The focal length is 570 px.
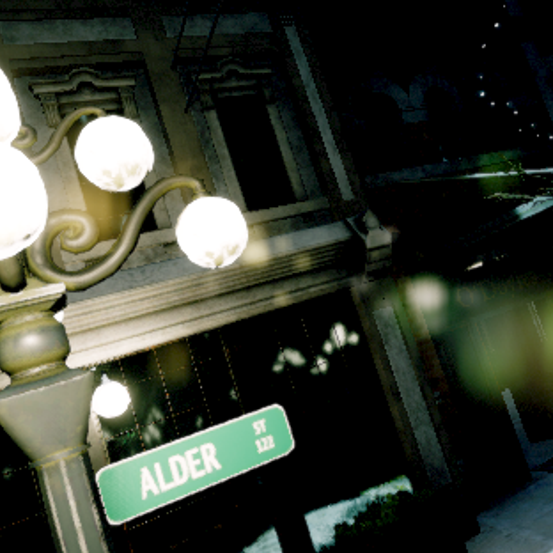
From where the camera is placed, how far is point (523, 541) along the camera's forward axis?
18.0 ft

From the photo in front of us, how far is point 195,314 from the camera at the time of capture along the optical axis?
5.65 meters

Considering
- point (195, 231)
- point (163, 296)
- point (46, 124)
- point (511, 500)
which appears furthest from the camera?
point (511, 500)

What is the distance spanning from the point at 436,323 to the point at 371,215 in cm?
201

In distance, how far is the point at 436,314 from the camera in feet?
24.0

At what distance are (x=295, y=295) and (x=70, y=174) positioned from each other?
2.55 metres

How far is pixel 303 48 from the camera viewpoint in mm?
6887

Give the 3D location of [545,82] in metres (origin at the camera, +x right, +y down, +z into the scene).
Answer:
(4.24, -3.05, 8.51)

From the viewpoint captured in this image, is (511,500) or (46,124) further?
(511,500)

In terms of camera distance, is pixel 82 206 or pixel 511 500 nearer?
pixel 82 206

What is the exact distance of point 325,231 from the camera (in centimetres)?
620

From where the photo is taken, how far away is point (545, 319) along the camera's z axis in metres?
7.91

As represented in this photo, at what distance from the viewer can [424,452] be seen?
617cm

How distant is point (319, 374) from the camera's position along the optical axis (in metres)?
6.13

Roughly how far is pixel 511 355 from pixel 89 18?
290 inches

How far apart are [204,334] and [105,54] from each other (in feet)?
10.2

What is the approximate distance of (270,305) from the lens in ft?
19.4

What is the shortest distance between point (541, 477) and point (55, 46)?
7.54m

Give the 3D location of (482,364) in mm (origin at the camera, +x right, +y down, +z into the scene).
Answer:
(2751, 1156, 7267)

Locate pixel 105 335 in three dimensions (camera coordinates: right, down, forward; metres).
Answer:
(-1.53, 0.54, 5.36)

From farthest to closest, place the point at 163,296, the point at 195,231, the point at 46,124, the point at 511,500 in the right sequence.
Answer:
1. the point at 511,500
2. the point at 46,124
3. the point at 163,296
4. the point at 195,231

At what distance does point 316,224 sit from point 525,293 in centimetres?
347

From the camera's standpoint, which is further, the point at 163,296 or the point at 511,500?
the point at 511,500
